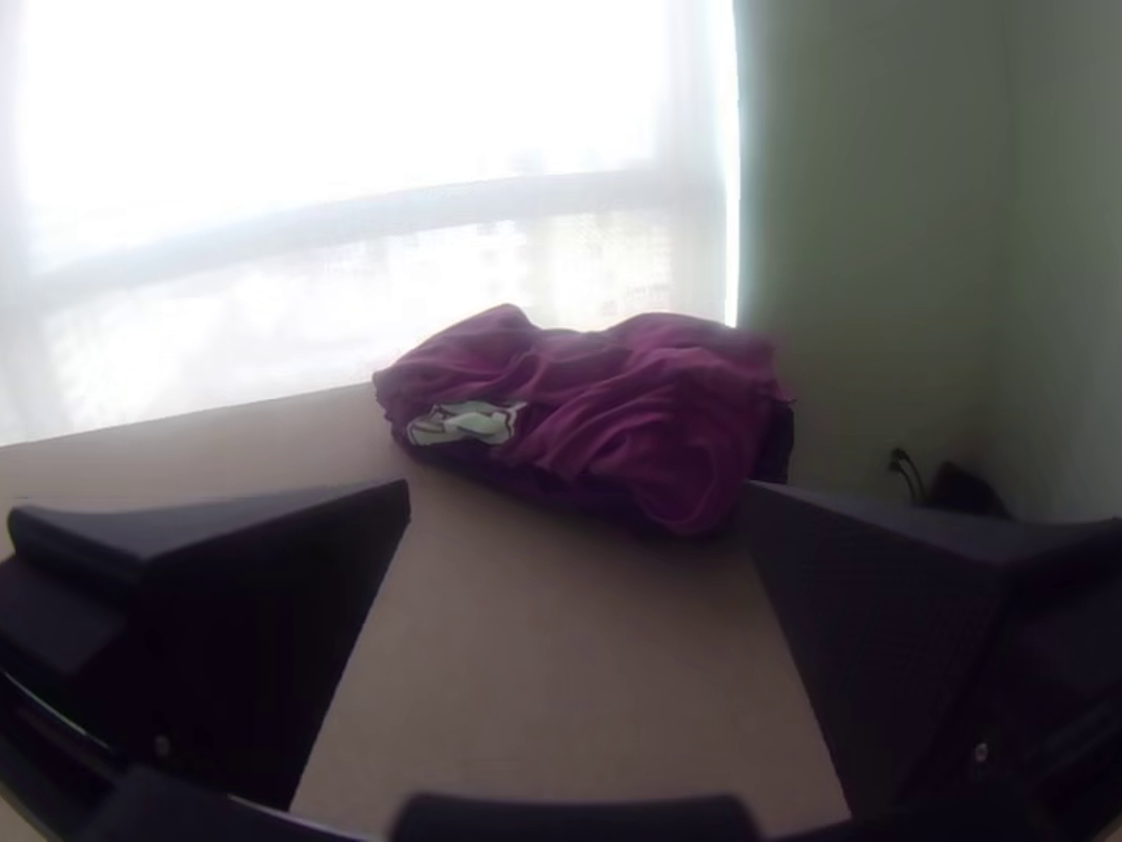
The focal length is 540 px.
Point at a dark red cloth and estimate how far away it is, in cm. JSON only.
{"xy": [656, 401], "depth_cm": 26.5}
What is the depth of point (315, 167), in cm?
63.7
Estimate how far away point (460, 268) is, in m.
0.74
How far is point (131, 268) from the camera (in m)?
0.59
